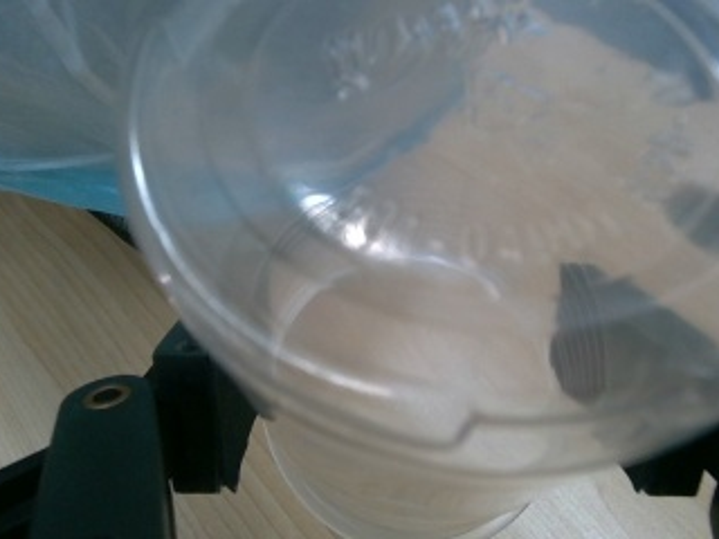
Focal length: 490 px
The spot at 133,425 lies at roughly 6.0 centimetres from the camera.
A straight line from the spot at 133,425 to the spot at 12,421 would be 27.8 centimetres long.
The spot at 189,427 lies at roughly 6.9 centimetres from the camera.
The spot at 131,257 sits 31.6 centimetres from the camera.
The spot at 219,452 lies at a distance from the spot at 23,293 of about 30.8 centimetres.
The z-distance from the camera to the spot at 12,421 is 27.3 centimetres.
